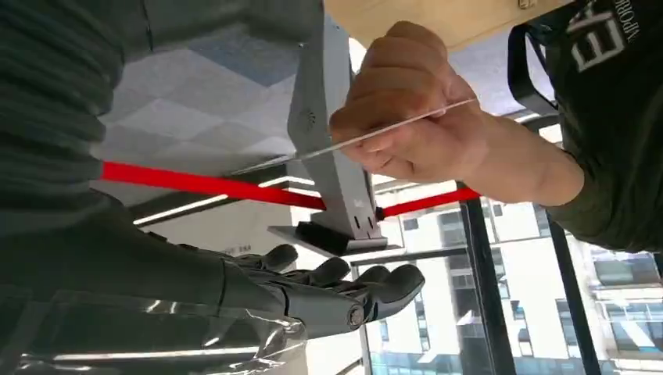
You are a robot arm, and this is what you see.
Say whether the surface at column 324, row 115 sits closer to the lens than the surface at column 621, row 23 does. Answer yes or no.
no

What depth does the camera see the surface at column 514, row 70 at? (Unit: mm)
around 897 millimeters

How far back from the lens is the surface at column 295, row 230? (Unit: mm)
around 1179 millimeters

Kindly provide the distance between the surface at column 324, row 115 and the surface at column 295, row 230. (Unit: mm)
around 441 millimeters

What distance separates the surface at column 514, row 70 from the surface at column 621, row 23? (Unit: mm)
around 280 millimeters

